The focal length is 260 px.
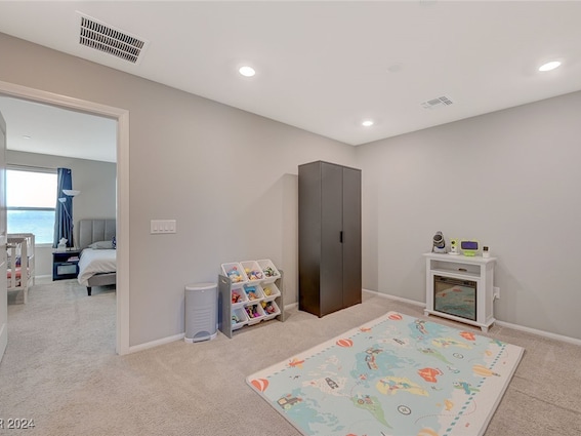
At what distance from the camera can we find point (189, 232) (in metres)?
2.89

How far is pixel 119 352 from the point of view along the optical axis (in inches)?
98.5

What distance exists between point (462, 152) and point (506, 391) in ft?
8.98

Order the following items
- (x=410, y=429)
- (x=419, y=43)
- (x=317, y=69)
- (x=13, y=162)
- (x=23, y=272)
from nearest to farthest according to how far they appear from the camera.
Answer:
(x=410, y=429) < (x=419, y=43) < (x=317, y=69) < (x=23, y=272) < (x=13, y=162)

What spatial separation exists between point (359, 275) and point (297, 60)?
2.93 m

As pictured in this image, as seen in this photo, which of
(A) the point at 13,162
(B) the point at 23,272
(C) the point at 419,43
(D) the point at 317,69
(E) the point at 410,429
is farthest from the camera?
(A) the point at 13,162

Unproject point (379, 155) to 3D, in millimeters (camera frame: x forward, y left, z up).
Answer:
(4348, -1511, 1052)

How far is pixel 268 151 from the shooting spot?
3.56m

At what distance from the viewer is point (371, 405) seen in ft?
5.75

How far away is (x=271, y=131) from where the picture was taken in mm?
3580

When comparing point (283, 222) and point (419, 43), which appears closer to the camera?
point (419, 43)

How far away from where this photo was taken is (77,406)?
183 centimetres

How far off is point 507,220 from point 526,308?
102 centimetres

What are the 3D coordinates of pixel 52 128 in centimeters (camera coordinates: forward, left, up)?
(425, 363, 137)

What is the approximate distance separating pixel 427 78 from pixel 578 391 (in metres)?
2.80

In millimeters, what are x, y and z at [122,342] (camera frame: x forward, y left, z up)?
(2492, 1522, -1130)

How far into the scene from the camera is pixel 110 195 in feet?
21.9

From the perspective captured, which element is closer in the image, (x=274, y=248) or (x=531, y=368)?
(x=531, y=368)

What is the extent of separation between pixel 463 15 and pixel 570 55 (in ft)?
3.90

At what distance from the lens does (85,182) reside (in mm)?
6395

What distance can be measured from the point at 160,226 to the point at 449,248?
3.58 m

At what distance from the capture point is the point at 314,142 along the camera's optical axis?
162 inches

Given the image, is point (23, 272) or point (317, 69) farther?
point (23, 272)
